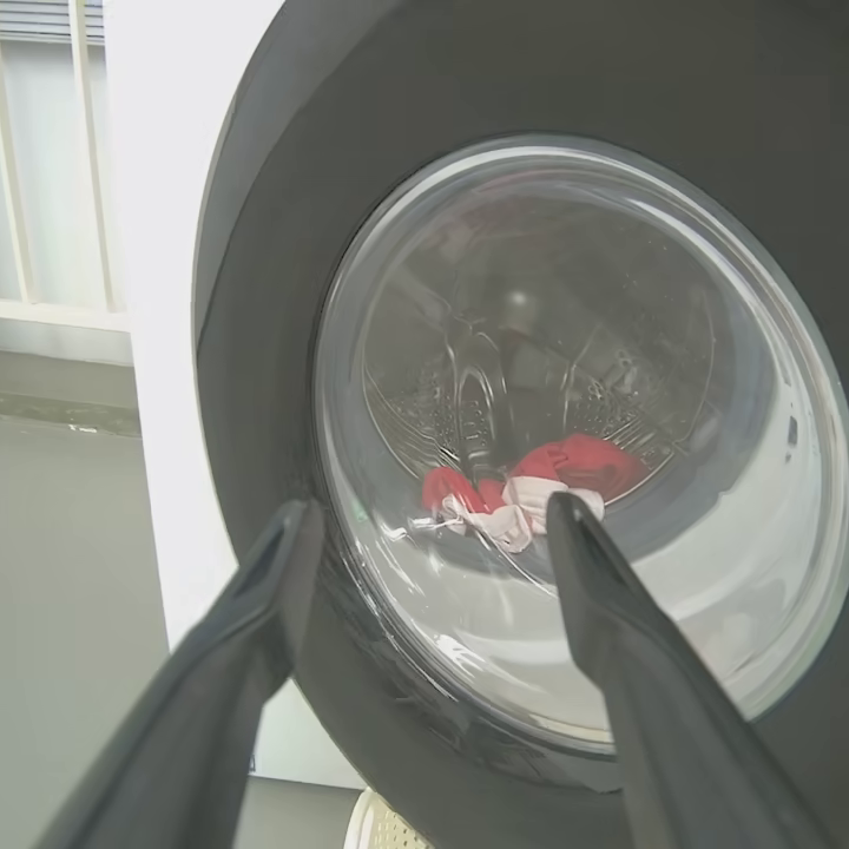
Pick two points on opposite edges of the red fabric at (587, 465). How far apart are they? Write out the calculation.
True size ≈ 9.8 cm
Opposite edges: (533, 451), (640, 479)
Size in pixels = √((640 − 533)² + (479 − 451)²) = 111 px
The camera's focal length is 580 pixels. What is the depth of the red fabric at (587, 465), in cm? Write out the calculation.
Distance = focal length × true size / size in pixels = 580 × 9.8 / 111 = 51.2 cm
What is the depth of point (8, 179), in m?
1.134
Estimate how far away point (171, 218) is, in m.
0.378
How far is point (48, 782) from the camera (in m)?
0.593
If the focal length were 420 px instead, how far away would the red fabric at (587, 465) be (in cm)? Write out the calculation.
Distance = focal length × true size / size in pixels = 420 × 9.8 / 111 = 37.1 cm
